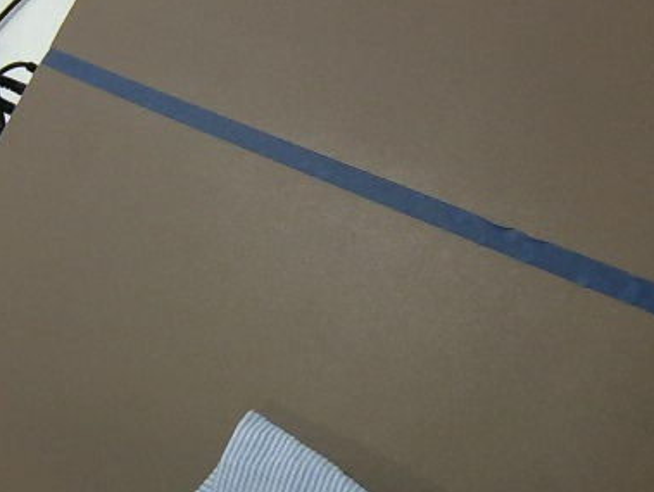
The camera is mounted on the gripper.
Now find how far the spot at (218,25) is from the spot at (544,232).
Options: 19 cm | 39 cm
19 cm
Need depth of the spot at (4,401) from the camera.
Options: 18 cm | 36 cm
36 cm
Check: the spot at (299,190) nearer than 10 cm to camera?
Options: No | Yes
No
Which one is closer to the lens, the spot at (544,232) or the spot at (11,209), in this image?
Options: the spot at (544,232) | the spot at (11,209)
the spot at (544,232)
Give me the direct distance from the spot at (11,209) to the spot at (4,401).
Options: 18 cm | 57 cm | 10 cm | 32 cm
10 cm
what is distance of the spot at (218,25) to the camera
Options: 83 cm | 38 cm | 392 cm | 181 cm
38 cm
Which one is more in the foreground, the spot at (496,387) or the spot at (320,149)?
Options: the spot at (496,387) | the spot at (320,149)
the spot at (496,387)
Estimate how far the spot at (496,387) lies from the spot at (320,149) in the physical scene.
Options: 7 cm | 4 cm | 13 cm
13 cm
